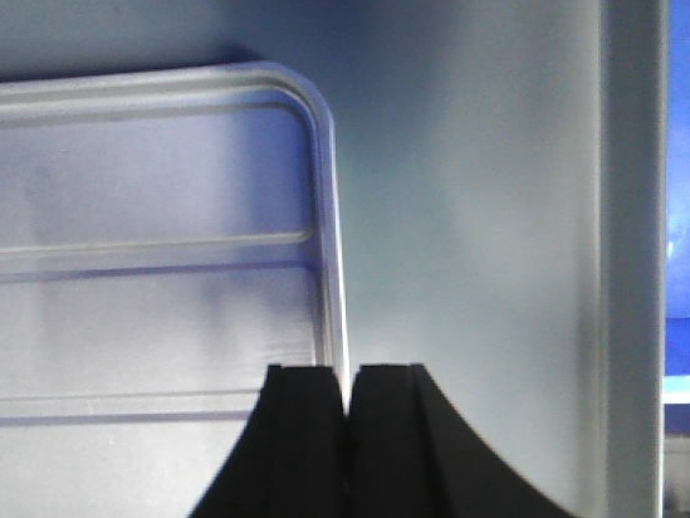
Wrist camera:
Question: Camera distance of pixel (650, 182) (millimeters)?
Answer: That's 164 millimeters.

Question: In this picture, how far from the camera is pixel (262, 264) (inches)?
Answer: I'd estimate 6.6 inches.

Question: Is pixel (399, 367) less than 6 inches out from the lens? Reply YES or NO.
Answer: YES.

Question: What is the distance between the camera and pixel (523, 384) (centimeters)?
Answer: Pixel (523, 384) sits about 17.6 centimeters away.

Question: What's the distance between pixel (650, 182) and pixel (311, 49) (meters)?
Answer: Best guess: 0.095 meters.

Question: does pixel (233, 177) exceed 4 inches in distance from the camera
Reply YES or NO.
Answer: YES.

